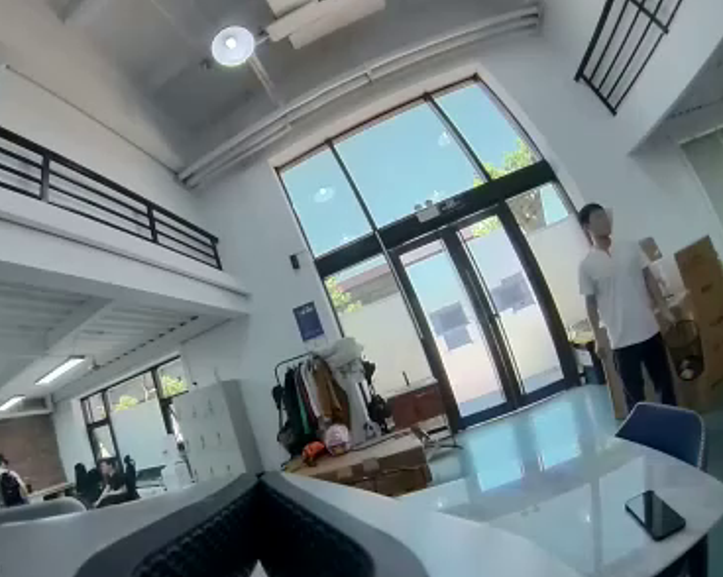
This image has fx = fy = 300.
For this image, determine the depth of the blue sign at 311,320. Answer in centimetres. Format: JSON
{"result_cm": 366}
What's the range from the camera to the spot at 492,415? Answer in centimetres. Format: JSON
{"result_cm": 349}
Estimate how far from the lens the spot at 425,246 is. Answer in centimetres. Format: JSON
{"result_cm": 399}
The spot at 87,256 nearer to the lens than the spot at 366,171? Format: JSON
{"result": true}
